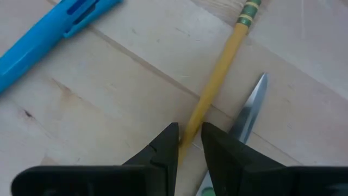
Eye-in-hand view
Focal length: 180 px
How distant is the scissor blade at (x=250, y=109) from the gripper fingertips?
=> 3.7 centimeters.
